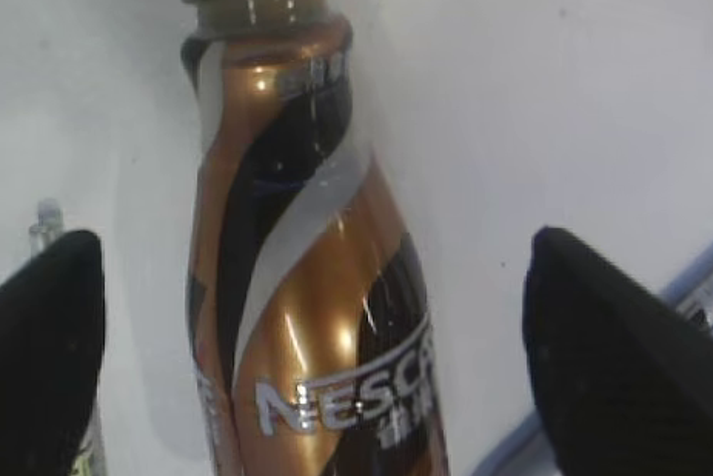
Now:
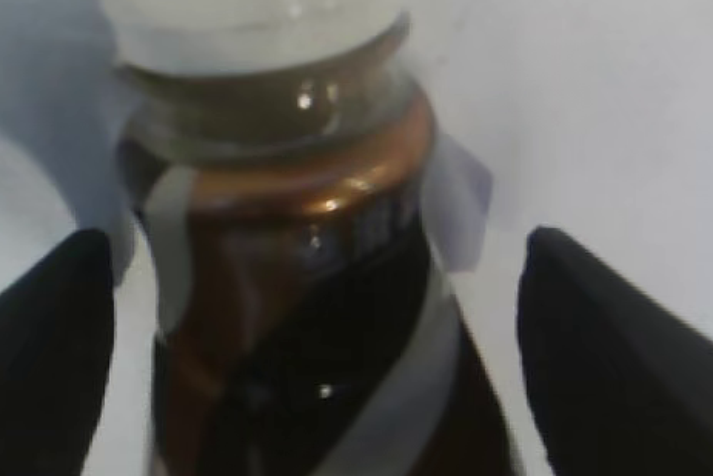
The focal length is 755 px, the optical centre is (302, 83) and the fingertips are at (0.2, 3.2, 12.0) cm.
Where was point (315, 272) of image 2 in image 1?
[285, 95]
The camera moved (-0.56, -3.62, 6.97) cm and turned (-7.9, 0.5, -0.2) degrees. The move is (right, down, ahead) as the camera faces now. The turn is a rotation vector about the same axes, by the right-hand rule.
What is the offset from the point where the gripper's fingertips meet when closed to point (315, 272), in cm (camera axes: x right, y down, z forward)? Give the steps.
Match in image 1: (285, 95)
Lens distortion: small
Corrected for the turn = (285, 95) rotated by (7.9, -0.5, 0.2) degrees = (278, -10)
Parallax in y = -10 − 272 = -282 px
Pixels from centre = -10 − 83 = -93 px
Depth = (focal length × move down − pixels from centre × move ahead) / parallax = (755 × (-3.62) − (-93) × 6.97) / (-282) = (-2733.1 − (-648.21)) / (-282) = -2084.89 / (-282) = 7.4 cm
Right of the camera = (x − centre x) × depth / focal length = (315 − 302) × 7.4 / 755 = 0.1 cm
Down from the camera = (y − centre y) × depth / focal length = (272 − 83) × 7.4 / 755 = 1.9 cm
Offset = (right, down, depth) − fingertips = (0.1, 1.9, 7.4) − (0.2, 3.2, 12.0) = (-0.1, -1.3, -4.6) cm
Between the fingers? no
